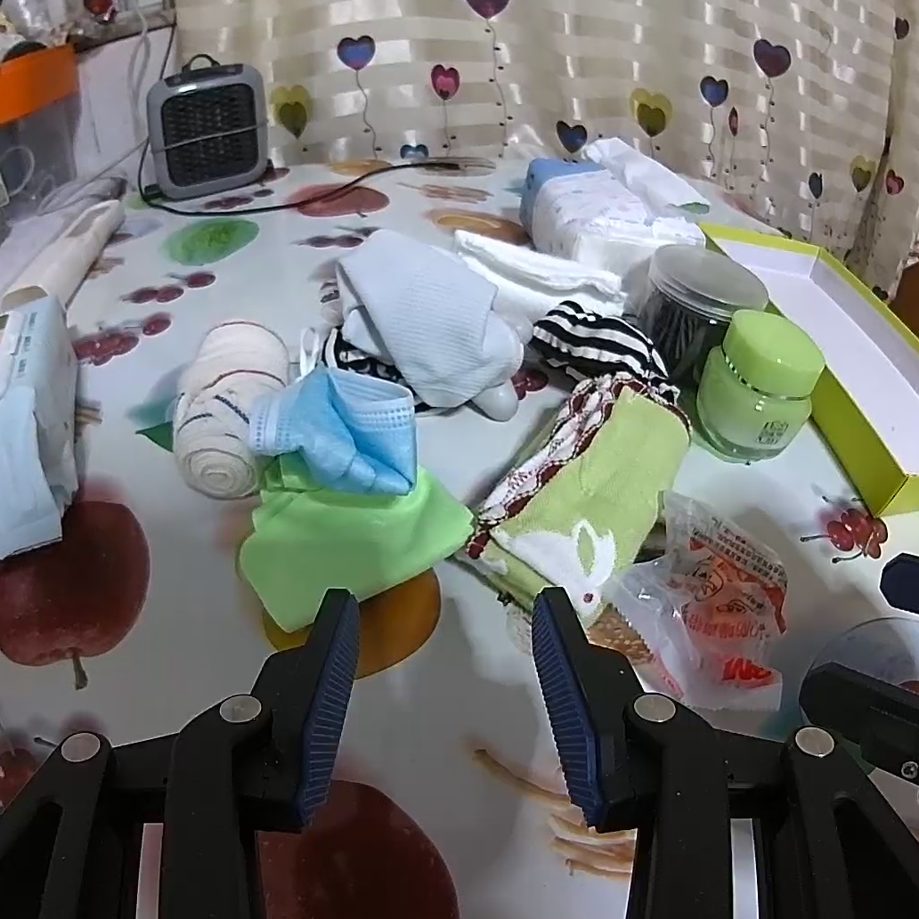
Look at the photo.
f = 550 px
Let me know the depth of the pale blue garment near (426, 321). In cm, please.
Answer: Roughly 21.9 cm from the viewpoint.
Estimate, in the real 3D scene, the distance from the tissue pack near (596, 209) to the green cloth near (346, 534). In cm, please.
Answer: Just about 23.9 cm.
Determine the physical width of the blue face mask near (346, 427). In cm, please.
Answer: It measures about 5.4 cm.
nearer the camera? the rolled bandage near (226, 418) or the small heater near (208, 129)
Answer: The rolled bandage is closer.
